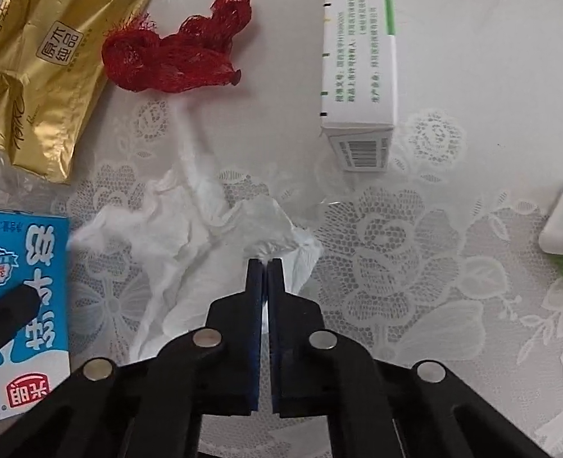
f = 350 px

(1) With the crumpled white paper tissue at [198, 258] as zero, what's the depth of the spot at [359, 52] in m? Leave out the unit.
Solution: -0.074
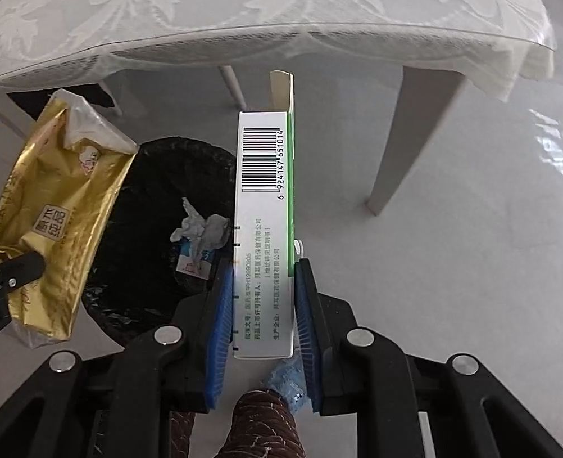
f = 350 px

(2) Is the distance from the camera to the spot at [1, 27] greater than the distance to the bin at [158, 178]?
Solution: no
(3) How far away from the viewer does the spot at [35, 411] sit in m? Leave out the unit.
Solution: 0.050
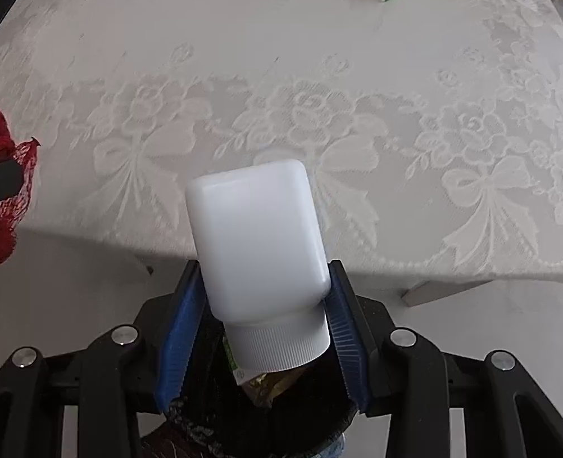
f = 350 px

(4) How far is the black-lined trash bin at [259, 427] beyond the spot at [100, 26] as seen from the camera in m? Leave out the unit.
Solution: 0.196
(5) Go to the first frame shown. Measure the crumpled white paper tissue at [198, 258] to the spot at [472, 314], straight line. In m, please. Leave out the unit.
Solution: 0.128
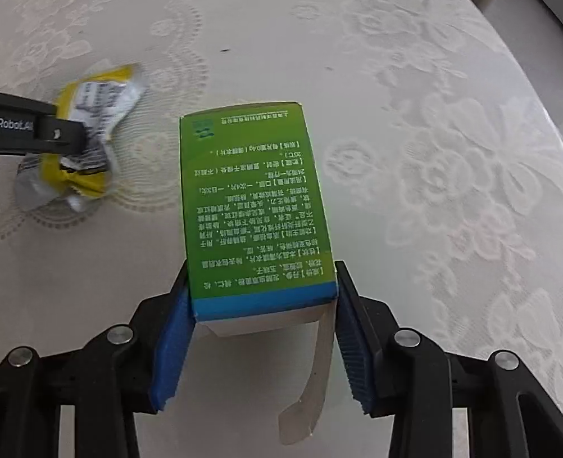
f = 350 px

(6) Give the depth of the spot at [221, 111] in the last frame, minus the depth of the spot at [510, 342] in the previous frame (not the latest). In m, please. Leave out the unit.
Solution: -0.776
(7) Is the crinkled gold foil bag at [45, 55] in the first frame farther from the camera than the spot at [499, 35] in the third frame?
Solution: no
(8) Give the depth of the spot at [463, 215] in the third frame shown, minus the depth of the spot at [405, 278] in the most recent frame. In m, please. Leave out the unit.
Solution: 0.061
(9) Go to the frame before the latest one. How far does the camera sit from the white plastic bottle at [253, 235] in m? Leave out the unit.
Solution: 0.104
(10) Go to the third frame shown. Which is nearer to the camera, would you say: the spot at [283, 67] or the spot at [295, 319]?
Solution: spot at [295, 319]
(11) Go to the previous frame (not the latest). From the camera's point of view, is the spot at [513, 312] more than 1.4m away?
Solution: no
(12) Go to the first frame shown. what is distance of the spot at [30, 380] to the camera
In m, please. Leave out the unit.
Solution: 0.131
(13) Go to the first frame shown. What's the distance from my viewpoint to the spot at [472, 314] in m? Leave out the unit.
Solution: 0.134
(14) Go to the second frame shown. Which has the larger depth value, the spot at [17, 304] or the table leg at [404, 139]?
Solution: table leg at [404, 139]
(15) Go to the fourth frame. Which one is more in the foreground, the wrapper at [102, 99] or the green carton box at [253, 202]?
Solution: green carton box
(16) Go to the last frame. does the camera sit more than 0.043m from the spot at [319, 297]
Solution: yes
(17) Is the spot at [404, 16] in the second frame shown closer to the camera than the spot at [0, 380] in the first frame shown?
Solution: no
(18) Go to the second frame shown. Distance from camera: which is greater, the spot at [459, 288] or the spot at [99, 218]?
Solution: spot at [459, 288]
